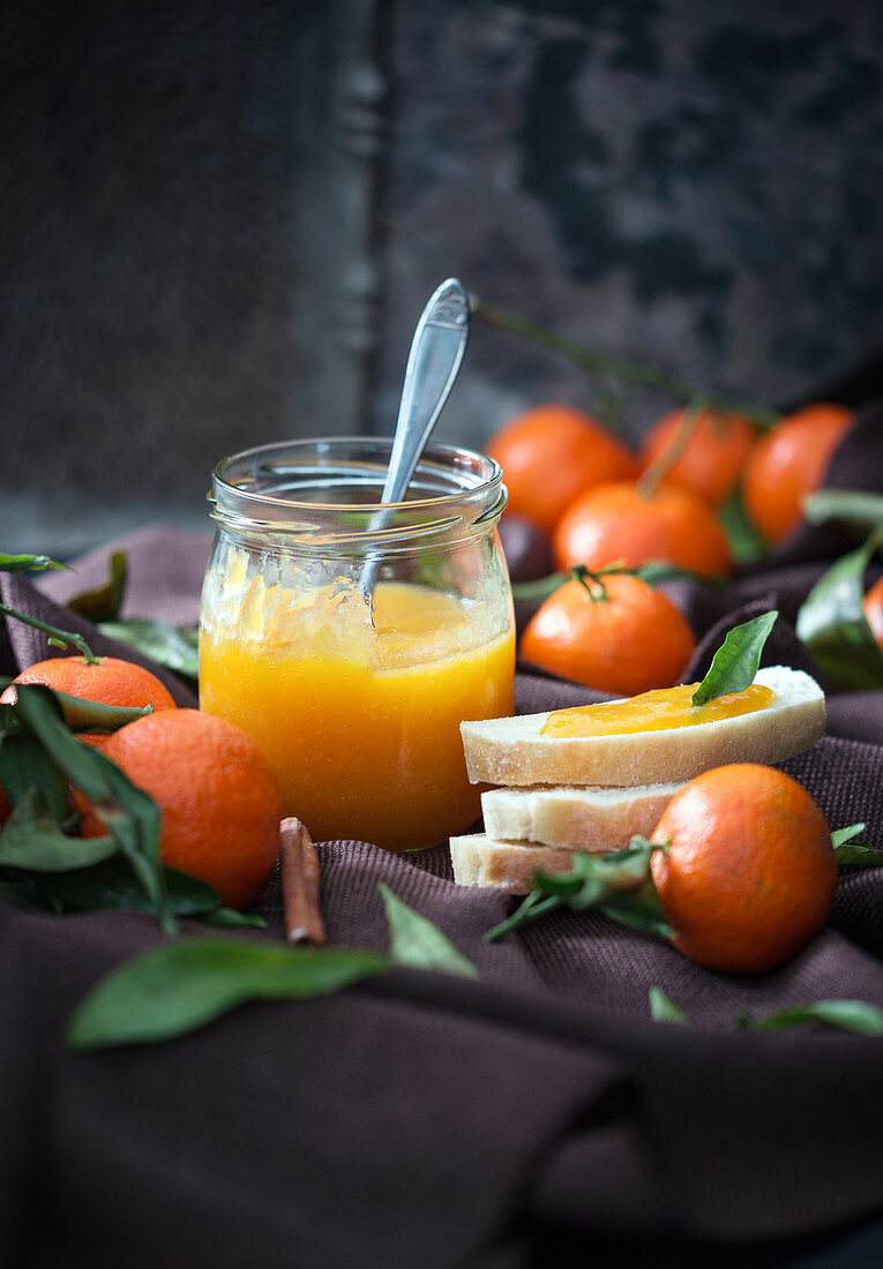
Can I get the width of the orange with green leaf at x=202, y=798? Give it in cm.
=> 4.8
need width of the citrus fruit at x=745, y=866
Give it in cm.
=> 4.9
How wide do my fingers need to spread to hold the cinnamon stick? Give it in cm.
=> 0.9
Tell me the width of the glass jar at x=360, y=629 in the real world. Give it in cm.
=> 8.3
please estimate depth for the glass jar at x=360, y=629
Give it in cm.
=> 47.9
Where along the depth axis is the orange with green leaf at x=202, y=798, counting from the camera? Give it in cm.
=> 42.7
Is the citrus fruit at x=745, y=866 nearer to the camera than the spoon in jar at x=421, y=397, or the other way round?
=> citrus fruit
